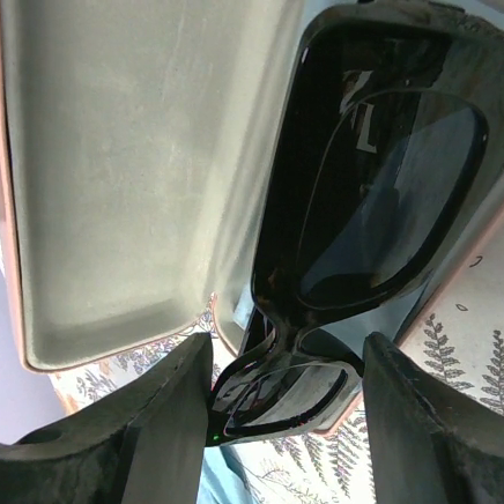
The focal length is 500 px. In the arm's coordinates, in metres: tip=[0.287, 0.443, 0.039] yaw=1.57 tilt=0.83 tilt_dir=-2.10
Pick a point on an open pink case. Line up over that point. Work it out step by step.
Open pink case: at (131, 173)
Going straight down, the gripper lands at: (287, 344)
Error right in the image ≈ -0.041 m
Error up in the image ≈ 0.048 m
Image right, in the arm's axes = (cos(yaw), sin(yaw)) = (cos(1.57), sin(1.57)) = (0.001, 1.000)
Image up, in the arm's axes = (-sin(yaw), cos(yaw)) = (-1.000, 0.001)
Move = error right × image right + error up × image up = -0.041 × (0.001, 1.000) + 0.048 × (-1.000, 0.001) = (-0.048, -0.041) m
Goal = tip + move = (0.287, 0.443) + (-0.048, -0.041) = (0.239, 0.402) m
Length of the move = √((-0.048)² + (-0.041)²) = 0.063 m
Lined up already (within 0.02 m)? 0.063 ≥ 0.02, so no
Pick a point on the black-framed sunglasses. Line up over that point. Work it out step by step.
Black-framed sunglasses: at (373, 185)
Going straight down, the gripper lands at: (287, 344)
Error right in the image ≈ 0.026 m
Error up in the image ≈ 0.054 m
Image right, in the arm's axes = (cos(yaw), sin(yaw)) = (cos(1.57), sin(1.57)) = (0.001, 1.000)
Image up, in the arm's axes = (-sin(yaw), cos(yaw)) = (-1.000, 0.001)
Move = error right × image right + error up × image up = 0.026 × (0.001, 1.000) + 0.054 × (-1.000, 0.001) = (-0.054, 0.026) m
Goal = tip + move = (0.287, 0.443) + (-0.054, 0.026) = (0.233, 0.469) m
Length of the move = √((-0.054)² + 0.026²) = 0.060 m
Lined up already (within 0.02 m)? 0.060 ≥ 0.02, so no
